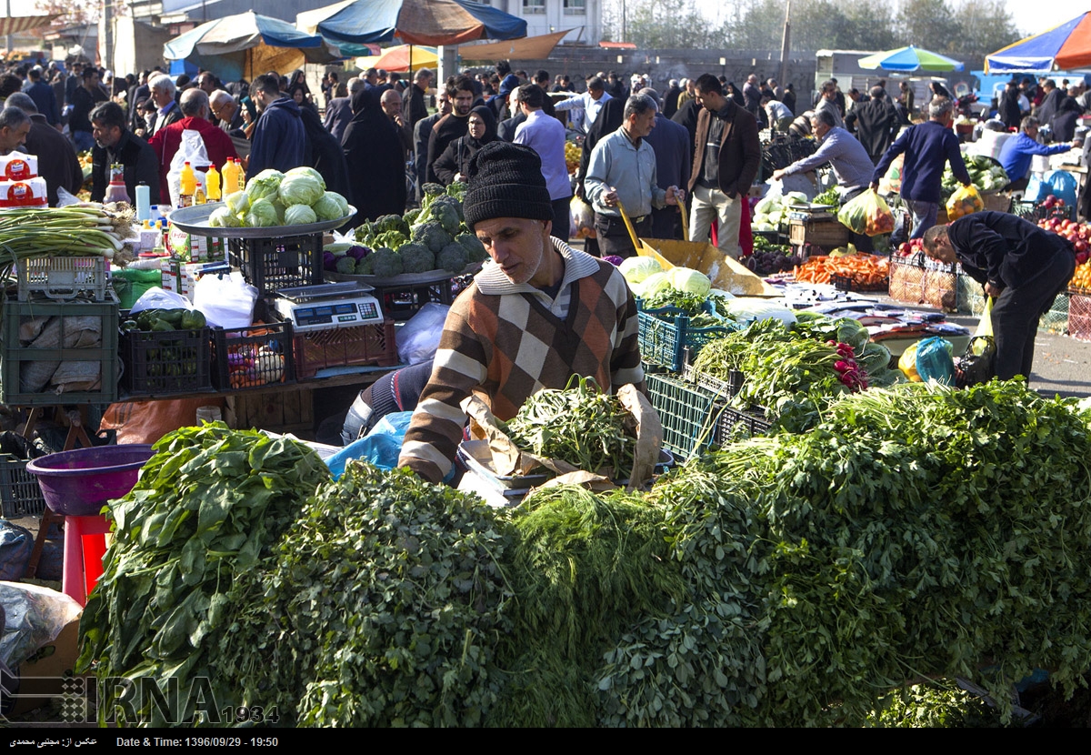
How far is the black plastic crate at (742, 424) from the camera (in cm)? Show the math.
Endpoints: (714, 439), (770, 423)
Actual size: about 18.4 cm
Size in the image = sqrt((770 - 714)^2 + (439 - 423)^2) = 58 px
Focal length: about 1030 px
Distance = focal length * actual size / size in the image = 1030 * 18.4 / 58 = 326.8 cm
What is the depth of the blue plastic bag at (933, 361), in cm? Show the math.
Endpoints: (938, 336), (939, 383)
Actual size: about 27.6 cm
Size in the image = sqrt((939 - 938)^2 + (383 - 336)^2) = 47 px
Distance = focal length * actual size / size in the image = 1030 * 27.6 / 47 = 604.9 cm
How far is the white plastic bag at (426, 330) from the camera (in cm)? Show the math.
Endpoints: (428, 302), (410, 365)
Actual size: about 36.4 cm
Size in the image = sqrt((428 - 410)^2 + (365 - 302)^2) = 66 px
Distance = focal length * actual size / size in the image = 1030 * 36.4 / 66 = 568.1 cm
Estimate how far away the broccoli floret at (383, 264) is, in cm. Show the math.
Endpoints: (367, 257), (401, 258)
Actual size: about 20.0 cm
Size in the image = sqrt((401 - 367)^2 + (258 - 257)^2) = 34 px
Distance = focal length * actual size / size in the image = 1030 * 20.0 / 34 = 605.9 cm
